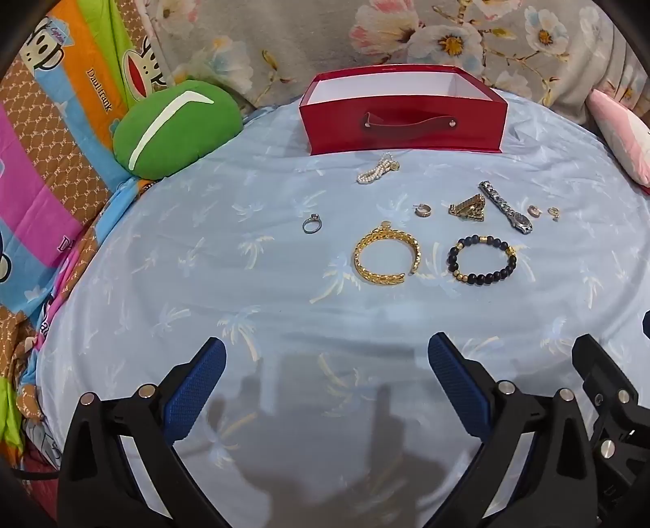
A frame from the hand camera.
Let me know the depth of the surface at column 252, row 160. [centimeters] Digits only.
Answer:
41.6
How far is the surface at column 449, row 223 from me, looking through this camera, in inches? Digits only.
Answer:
9.1
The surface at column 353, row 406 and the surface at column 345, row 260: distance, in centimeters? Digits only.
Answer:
12.5
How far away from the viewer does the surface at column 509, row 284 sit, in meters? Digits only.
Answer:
0.171
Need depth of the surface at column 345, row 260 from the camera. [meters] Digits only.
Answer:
0.223
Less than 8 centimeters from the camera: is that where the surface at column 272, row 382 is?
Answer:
No
